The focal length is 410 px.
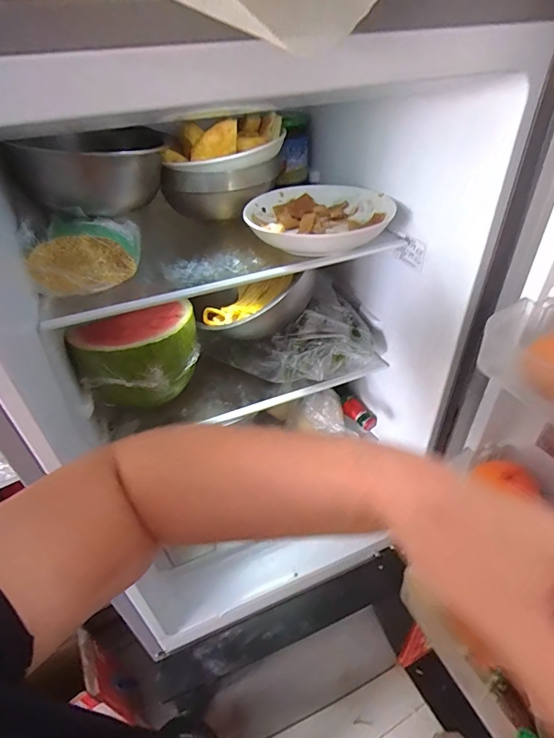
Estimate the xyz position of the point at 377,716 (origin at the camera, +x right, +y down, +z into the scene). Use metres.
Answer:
(0.258, 0.890, 1.060)

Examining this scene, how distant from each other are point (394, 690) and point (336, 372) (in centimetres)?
97.7

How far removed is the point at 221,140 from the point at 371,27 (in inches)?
10.08

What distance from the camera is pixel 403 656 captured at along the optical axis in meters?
1.106

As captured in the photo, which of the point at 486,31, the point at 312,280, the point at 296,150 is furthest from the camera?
the point at 296,150

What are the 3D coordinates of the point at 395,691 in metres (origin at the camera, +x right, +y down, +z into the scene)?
(0.310, 0.845, 1.083)

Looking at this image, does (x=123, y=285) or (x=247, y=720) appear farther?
(x=247, y=720)

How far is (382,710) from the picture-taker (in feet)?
3.498

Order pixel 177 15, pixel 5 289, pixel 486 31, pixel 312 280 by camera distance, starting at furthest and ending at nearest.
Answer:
pixel 312 280
pixel 5 289
pixel 486 31
pixel 177 15

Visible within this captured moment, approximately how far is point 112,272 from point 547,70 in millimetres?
431

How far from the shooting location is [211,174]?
20.69 inches

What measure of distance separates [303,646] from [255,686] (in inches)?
5.75

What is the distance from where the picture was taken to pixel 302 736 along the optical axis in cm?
103.9

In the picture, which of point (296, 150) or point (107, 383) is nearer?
point (107, 383)

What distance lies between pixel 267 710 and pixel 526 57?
131.9 cm

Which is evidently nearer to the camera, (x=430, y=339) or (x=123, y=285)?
(x=123, y=285)

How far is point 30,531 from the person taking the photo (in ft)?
0.778

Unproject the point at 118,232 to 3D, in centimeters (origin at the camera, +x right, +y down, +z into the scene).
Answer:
(-17.7, -15.1, 46.1)

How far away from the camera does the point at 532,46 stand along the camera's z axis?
0.318m

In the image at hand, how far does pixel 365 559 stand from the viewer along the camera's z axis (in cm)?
76.4

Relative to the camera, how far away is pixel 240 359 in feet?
2.063

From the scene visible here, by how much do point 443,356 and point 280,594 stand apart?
0.497 metres

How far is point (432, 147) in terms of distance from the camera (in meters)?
0.448
